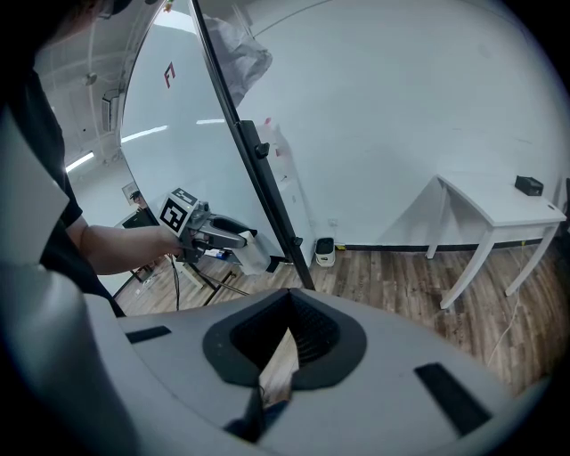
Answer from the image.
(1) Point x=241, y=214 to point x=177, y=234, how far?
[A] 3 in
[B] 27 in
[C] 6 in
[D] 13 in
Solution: C
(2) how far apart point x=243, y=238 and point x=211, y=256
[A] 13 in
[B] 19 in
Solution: A
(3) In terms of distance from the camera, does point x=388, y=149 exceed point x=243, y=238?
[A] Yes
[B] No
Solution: A
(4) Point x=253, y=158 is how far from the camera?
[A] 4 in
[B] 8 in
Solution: B
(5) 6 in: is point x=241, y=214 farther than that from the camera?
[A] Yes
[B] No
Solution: A
